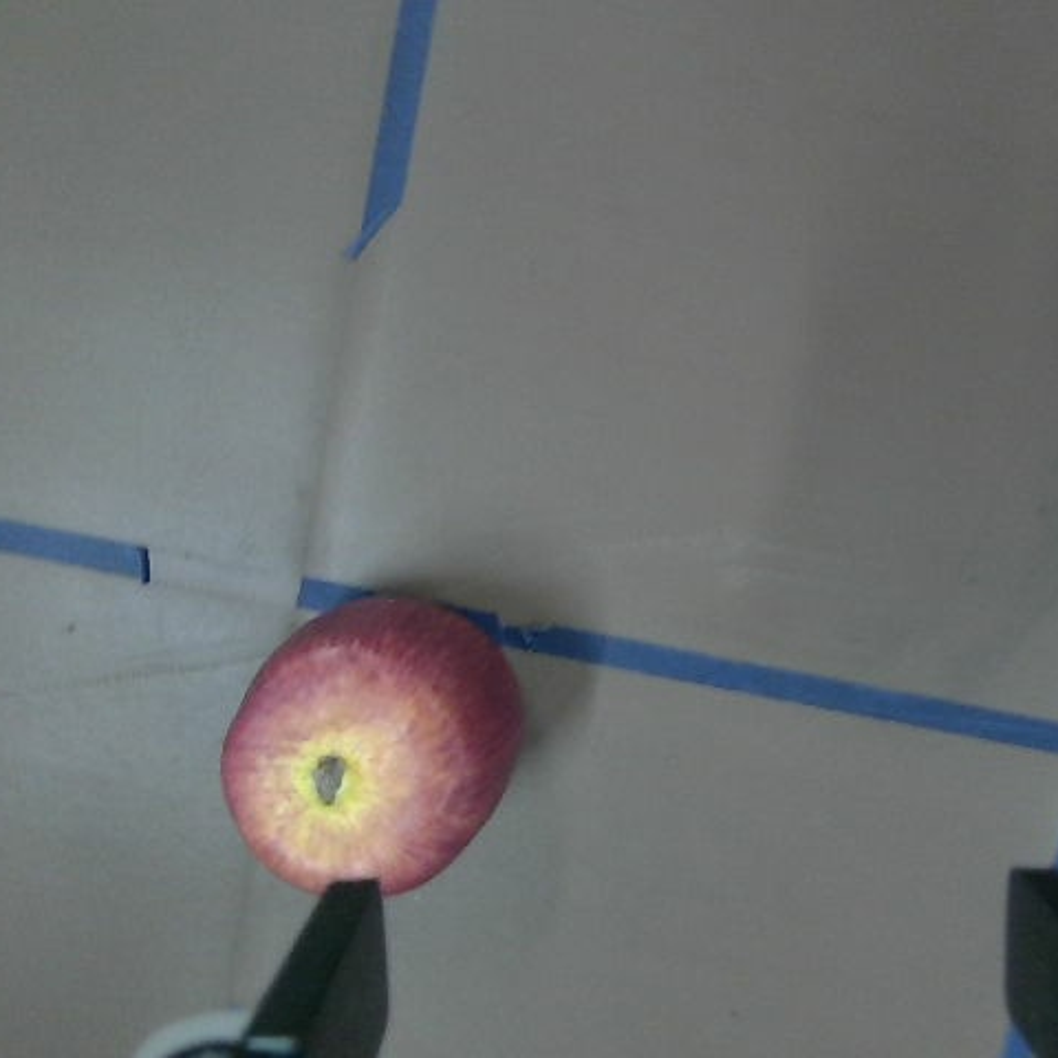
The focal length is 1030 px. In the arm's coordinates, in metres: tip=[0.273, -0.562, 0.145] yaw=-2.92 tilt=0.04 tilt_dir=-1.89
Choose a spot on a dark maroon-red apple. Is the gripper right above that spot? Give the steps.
Dark maroon-red apple: pixel (371, 748)
Going straight down, the gripper lands at: (644, 680)
Offset right in the picture: about -0.070 m
Offset up in the picture: about -0.003 m
Picture right, in the arm's axes = (cos(yaw), sin(yaw)) = (cos(-2.92), sin(-2.92)) = (-0.976, -0.220)
Picture up, in the arm's axes = (-sin(yaw), cos(yaw)) = (0.220, -0.976)
Move = offset right * picture right + offset up * picture up = -0.070 * (-0.976, -0.220) + (-0.003) * (0.220, -0.976) = (0.068, 0.018) m
Target = tip + move = (0.273, -0.562) + (0.068, 0.018) = (0.341, -0.544) m
Length of the move = sqrt(0.068^2 + 0.018^2) = 0.070 m
Lined up (within 0.02 m)? 0.070 >= 0.02, so no
